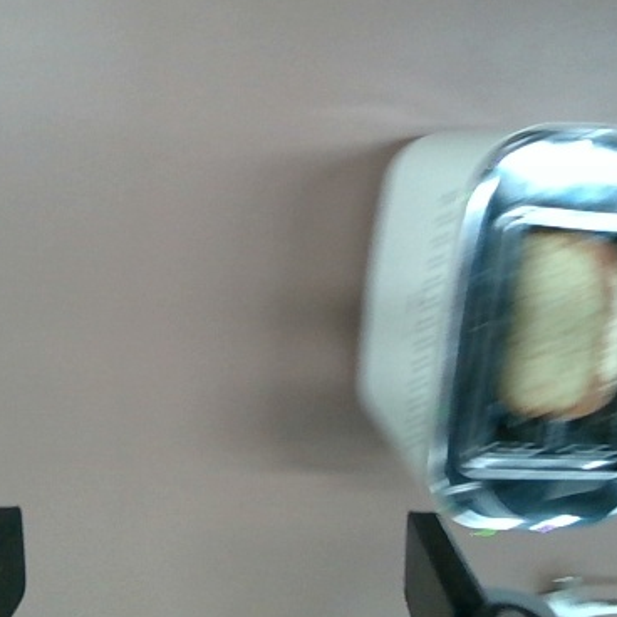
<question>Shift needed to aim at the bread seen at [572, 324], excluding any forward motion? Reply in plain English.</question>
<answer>Shift 19.5 cm right and 1.4 cm up.</answer>
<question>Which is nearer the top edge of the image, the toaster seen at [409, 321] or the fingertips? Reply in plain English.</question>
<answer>The toaster seen at [409, 321] is nearer the top of the image than the fingertips.</answer>
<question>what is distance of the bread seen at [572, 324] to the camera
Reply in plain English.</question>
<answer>38.1 cm.</answer>
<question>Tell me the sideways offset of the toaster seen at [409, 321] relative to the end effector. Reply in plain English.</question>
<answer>11.3 cm right.</answer>
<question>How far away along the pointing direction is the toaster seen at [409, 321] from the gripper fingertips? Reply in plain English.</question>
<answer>That'd be 28.2 cm.</answer>
